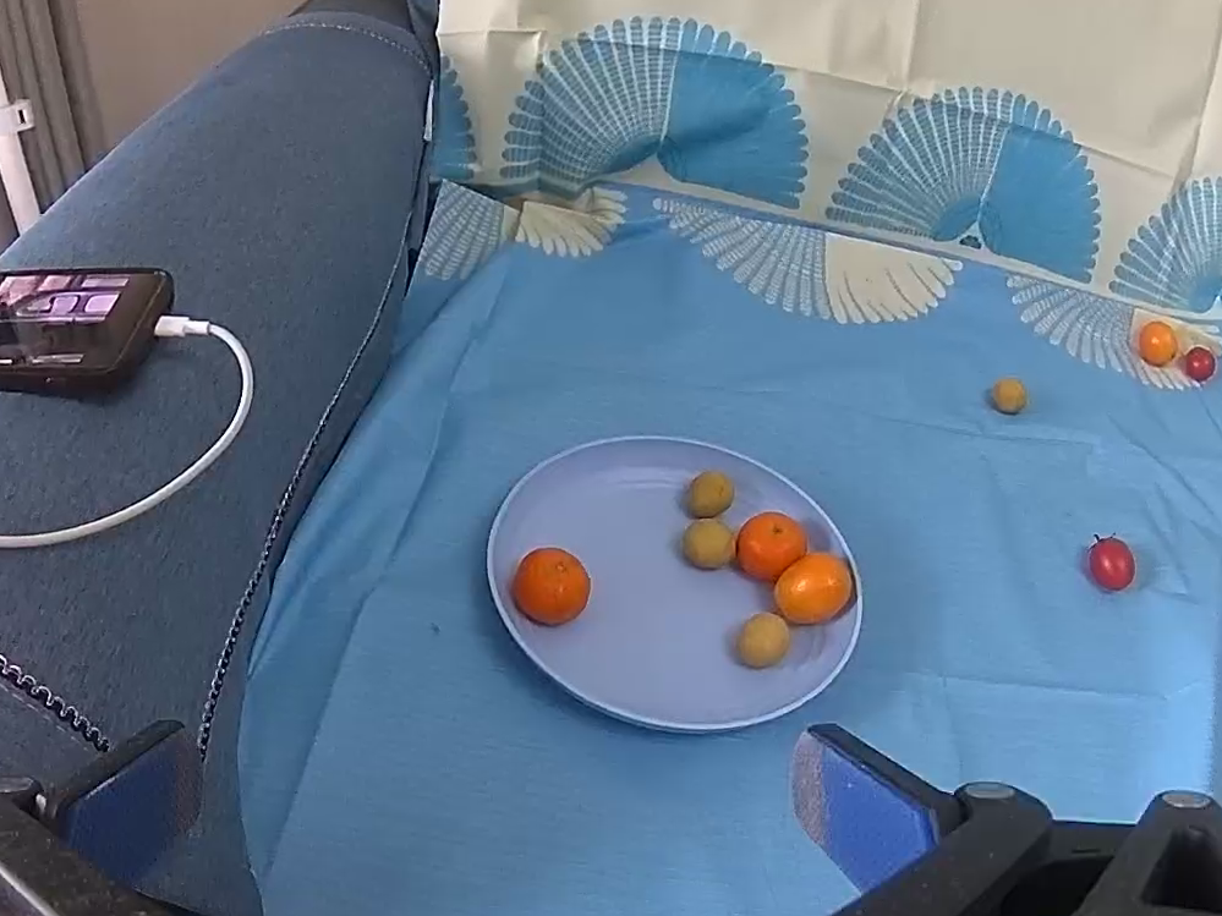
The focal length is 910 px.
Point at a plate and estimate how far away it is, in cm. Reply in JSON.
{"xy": [647, 657], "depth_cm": 43.8}
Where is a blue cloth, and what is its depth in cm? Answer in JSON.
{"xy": [267, 187], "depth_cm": 48.7}
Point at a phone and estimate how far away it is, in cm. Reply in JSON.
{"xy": [62, 332], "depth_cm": 33.6}
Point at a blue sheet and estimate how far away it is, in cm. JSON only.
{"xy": [443, 817], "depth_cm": 37.7}
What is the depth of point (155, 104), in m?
0.942
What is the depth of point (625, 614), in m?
0.454
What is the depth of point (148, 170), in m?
0.463
